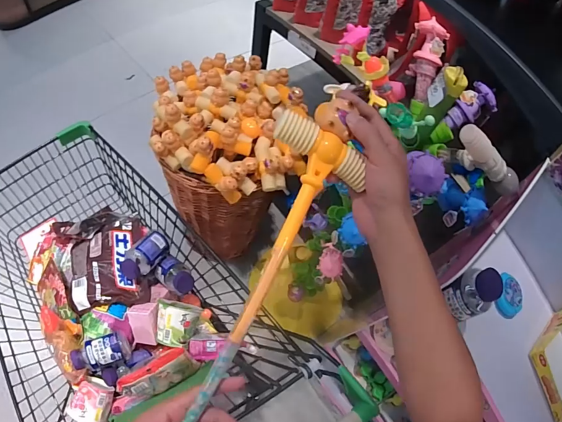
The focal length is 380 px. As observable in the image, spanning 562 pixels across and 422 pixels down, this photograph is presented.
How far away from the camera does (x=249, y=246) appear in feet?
4.533

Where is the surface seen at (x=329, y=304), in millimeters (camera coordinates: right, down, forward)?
(189, 336, 1384)

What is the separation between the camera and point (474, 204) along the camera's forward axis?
549 millimetres

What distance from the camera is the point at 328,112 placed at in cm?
36.9

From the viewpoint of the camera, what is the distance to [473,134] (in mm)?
467

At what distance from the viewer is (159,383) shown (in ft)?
2.282

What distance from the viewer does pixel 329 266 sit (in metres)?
0.841

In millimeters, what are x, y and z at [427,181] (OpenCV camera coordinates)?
(200, -46, 488)

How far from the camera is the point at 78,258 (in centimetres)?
81.5

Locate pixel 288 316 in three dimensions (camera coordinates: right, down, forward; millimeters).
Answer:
(33, 371, 1339)

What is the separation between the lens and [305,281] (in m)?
1.239

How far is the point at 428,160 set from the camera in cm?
49.0

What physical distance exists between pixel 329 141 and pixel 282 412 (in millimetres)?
1069
